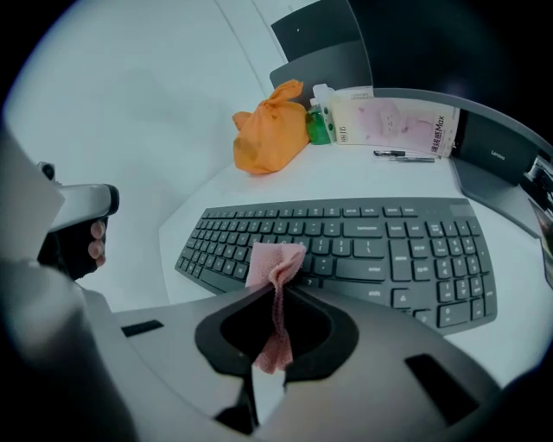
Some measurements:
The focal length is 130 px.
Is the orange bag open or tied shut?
It looks tied shut, with its top knotted.

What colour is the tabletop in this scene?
The tabletop is white.

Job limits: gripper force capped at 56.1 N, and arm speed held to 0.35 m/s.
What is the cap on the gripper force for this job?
The gripper force is capped at 56.1 N.

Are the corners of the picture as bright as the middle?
No, the corners are dark, while the middle is well lit.

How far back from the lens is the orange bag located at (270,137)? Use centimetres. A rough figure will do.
25 centimeters

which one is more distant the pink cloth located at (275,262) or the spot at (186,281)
the spot at (186,281)

